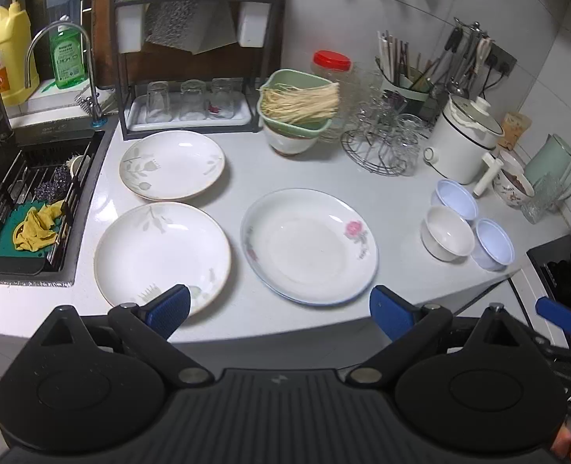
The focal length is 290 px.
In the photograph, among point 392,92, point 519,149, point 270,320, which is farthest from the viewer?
point 519,149

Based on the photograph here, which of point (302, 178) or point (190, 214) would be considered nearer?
point (190, 214)

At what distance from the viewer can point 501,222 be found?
624 millimetres

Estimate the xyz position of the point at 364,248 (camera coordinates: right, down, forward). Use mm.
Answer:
(123, 25, 445)

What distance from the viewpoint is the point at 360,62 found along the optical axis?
658 mm

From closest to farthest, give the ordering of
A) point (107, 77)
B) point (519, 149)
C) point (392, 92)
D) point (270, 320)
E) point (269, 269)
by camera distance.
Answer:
point (270, 320)
point (269, 269)
point (107, 77)
point (392, 92)
point (519, 149)

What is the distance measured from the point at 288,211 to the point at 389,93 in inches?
16.49

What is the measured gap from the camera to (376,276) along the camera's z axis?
17.59 inches

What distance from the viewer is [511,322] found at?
0.252ft

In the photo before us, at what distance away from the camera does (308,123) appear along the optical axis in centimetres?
52.0

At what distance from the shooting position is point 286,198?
0.469 metres

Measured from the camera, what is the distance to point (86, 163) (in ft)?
1.627

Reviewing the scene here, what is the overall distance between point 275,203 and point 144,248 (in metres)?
0.214

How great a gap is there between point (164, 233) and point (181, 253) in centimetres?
4.3

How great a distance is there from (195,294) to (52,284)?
22.0cm

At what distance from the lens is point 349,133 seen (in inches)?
26.13

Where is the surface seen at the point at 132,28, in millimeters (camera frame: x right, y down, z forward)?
(-262, -347, 361)

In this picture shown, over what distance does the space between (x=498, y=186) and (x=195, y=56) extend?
0.859 metres

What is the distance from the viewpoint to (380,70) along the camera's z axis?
64.4 centimetres

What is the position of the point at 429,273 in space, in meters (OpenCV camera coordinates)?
(0.254, 0.076, 0.472)

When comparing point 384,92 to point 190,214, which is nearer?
point 190,214

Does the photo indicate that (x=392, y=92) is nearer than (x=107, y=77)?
No

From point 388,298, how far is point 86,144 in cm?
67.1
